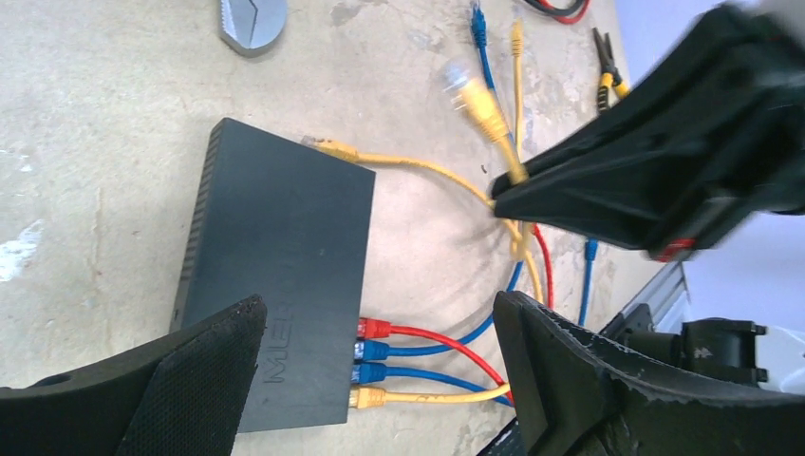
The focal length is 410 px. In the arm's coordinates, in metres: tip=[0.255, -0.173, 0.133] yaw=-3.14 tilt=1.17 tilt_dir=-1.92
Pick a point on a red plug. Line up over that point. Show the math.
Red plug: pixel (373, 328)
Spot straight below the gripper: (279, 303)
Error right in the picture ≈ 0.070 m
Error up in the picture ≈ -0.014 m
Picture right, in the arm's axes = (cos(yaw), sin(yaw)) = (cos(-3.14), sin(-3.14)) = (-1.000, -0.002)
Picture up, in the arm's axes = (-sin(yaw), cos(yaw)) = (0.002, -1.000)
Move = error right × picture right + error up × picture up = 0.070 × (-1.000, -0.002) + (-0.014) × (0.002, -1.000) = (-0.070, 0.014) m
Target = tip + move = (0.255, -0.173) + (-0.070, 0.014) = (0.185, -0.159) m
Length of the move = √((-0.070)² + 0.014²) = 0.071 m
Lined up already (within 0.02 m)? 0.071 ≥ 0.02, so no
